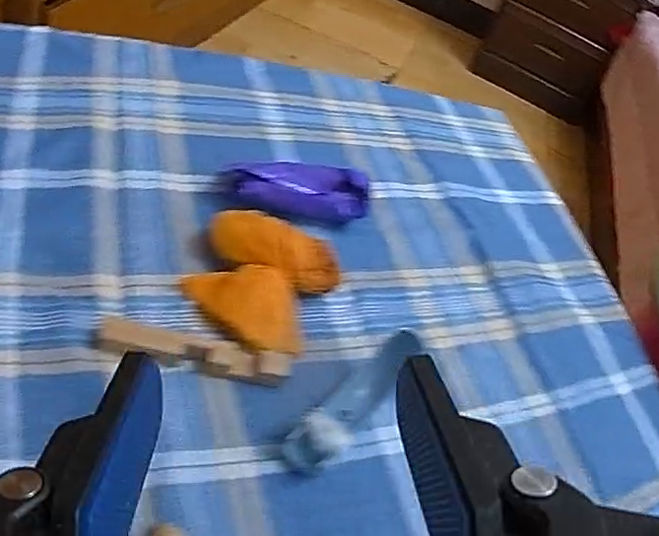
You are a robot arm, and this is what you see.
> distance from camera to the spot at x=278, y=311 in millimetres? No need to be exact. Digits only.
254
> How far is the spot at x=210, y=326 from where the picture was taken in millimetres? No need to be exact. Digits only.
251
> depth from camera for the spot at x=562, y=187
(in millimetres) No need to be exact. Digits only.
1581
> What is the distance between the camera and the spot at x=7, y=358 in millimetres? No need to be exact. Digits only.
206
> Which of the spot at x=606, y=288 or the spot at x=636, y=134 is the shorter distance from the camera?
spot at x=606, y=288
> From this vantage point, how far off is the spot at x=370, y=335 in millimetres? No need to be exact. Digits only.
278
